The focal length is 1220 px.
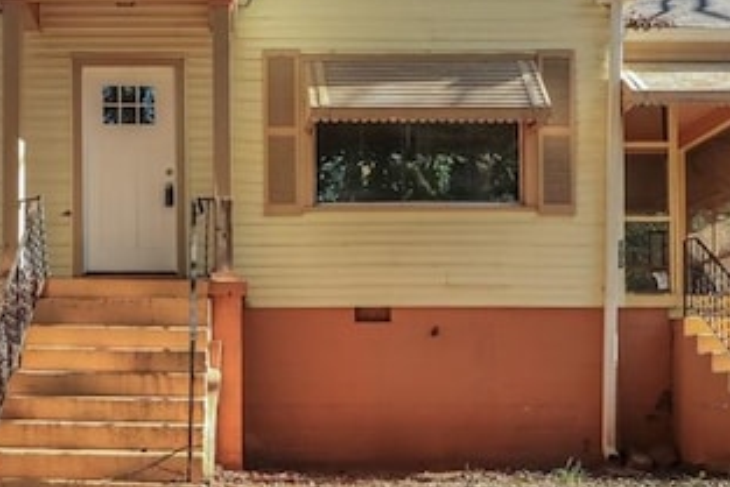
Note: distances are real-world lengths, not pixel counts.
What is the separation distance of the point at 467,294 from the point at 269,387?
79.3 inches

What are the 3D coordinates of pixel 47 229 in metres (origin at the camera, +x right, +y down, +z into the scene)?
(-2.94, -0.12, 11.11)

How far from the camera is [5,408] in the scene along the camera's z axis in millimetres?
8976

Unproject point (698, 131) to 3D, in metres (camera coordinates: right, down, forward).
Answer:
(3.38, -1.15, 12.65)

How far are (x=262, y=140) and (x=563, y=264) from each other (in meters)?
3.02

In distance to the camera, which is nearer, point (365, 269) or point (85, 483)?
point (85, 483)

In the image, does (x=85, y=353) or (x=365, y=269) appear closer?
(x=85, y=353)

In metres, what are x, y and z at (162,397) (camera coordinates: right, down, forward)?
(-1.55, 1.18, 9.30)

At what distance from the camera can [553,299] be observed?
11499mm

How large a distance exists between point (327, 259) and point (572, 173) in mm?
2406

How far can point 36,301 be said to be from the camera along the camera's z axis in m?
10.2

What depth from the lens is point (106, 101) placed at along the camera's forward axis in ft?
37.2

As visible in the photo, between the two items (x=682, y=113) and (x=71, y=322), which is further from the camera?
(x=682, y=113)

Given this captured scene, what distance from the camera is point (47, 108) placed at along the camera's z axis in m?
11.1

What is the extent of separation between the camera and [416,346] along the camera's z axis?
1136 cm

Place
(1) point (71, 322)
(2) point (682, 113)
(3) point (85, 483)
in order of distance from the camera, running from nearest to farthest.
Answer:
(3) point (85, 483) → (1) point (71, 322) → (2) point (682, 113)

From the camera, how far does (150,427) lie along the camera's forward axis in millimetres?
8895

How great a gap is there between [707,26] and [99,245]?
630cm

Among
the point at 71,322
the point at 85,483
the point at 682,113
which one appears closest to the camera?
the point at 85,483

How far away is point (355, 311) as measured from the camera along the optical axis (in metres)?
11.3

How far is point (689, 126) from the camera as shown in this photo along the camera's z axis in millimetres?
12722

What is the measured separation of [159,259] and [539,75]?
13.0ft

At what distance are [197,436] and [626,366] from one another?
4651 mm
